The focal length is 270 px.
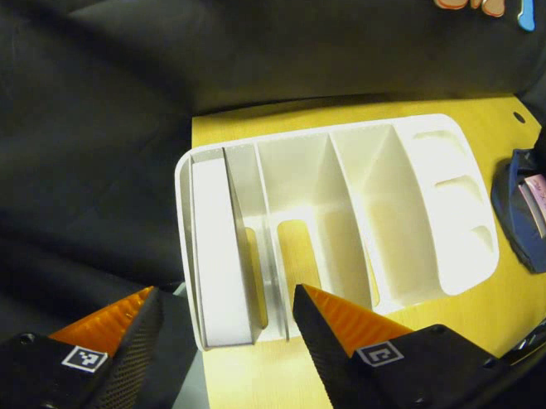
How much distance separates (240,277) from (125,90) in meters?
0.321

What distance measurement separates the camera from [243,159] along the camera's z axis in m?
0.272

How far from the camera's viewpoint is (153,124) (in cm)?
39.0

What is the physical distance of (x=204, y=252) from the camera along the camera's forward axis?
163 mm

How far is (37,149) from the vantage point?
0.252 meters

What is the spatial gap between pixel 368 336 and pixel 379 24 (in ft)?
1.329

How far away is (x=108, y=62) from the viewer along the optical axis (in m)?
0.235

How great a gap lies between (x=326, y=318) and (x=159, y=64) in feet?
1.153

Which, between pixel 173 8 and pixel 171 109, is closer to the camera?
pixel 173 8

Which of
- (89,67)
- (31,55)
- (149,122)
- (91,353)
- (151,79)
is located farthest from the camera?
(149,122)

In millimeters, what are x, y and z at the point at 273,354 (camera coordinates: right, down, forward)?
(13, 256, 340)

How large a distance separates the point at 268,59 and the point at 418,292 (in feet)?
1.316

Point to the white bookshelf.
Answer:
(341, 206)

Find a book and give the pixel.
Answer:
[545, 202]

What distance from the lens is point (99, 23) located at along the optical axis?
0.176 metres

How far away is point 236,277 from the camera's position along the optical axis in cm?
15.6

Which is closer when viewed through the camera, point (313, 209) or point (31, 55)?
point (31, 55)

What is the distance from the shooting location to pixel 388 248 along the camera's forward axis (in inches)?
14.28

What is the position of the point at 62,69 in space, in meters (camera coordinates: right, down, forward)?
(-0.243, -0.178, 0.199)
